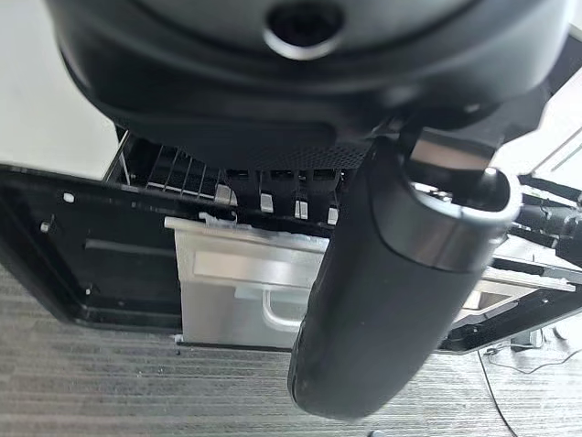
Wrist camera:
How far away does the spot at pixel (380, 251) sit from the point where this was shot? 0.06 metres
How far off is the spot at pixel (370, 50) from whoever took this picture? 0.04 metres
How far is the spot at pixel (509, 423) from me, looking through this camera? 0.73 metres
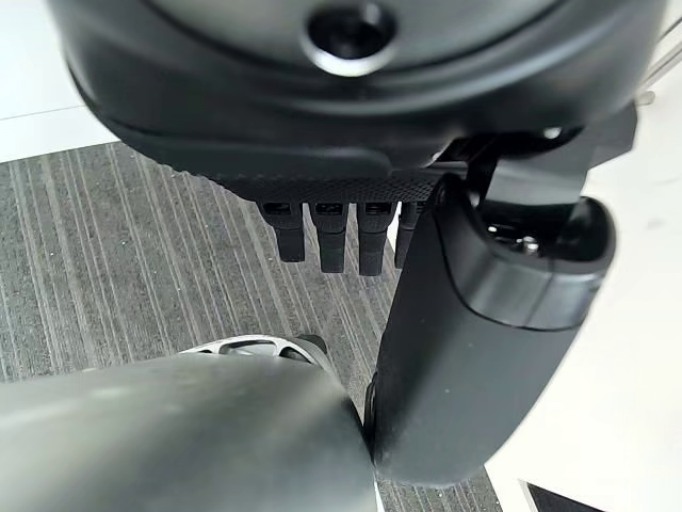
How far away does the spot at pixel (413, 292) sit from the point where this was shot? 0.07 metres
How far off is the spot at pixel (352, 345) from whoever took this picture? 0.57 metres
How far is the spot at pixel (103, 203) from me, looking through this camera? 0.56 metres
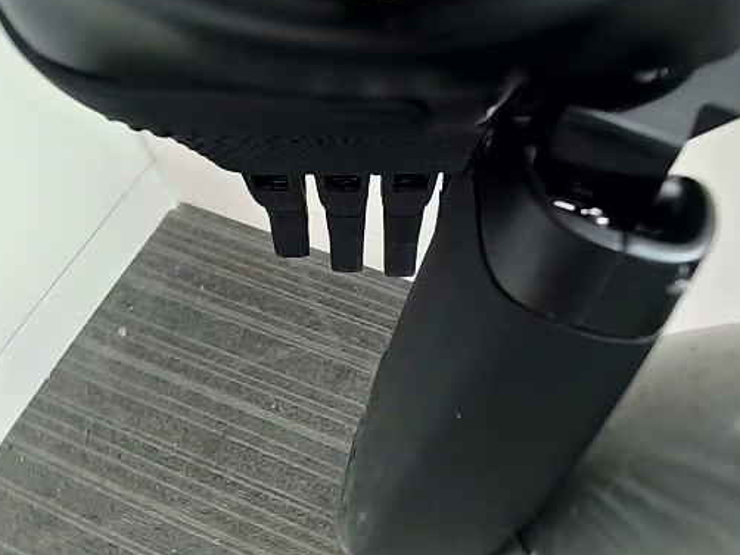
How far away does the spot at pixel (294, 452) sit from the point where this was shot? 0.56 metres
How far off is the spot at pixel (155, 489) from whoever took this picture? 0.55 metres
How far is the spot at pixel (64, 273) from me, looking through this camera? 0.56 metres
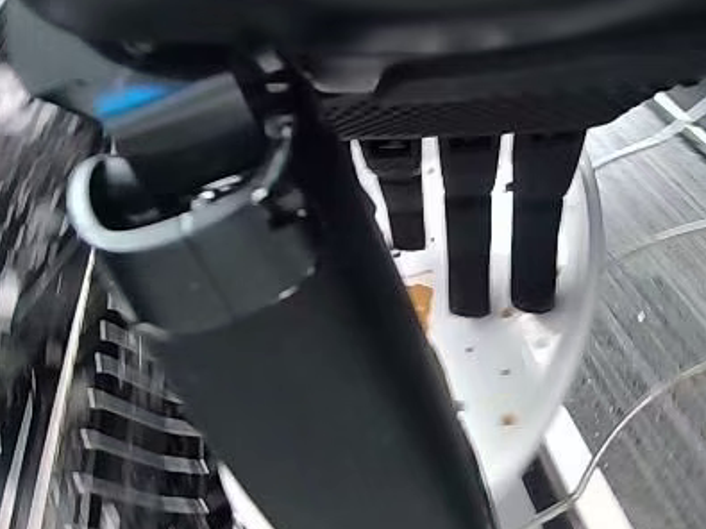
How far away does the spot at pixel (422, 487) sit from the point where this was shot? 0.07 metres
How far off is the spot at pixel (574, 317) from whoever took this picture? 0.14 metres
How far is the spot at pixel (311, 467) from me, looking through this camera? 0.07 metres
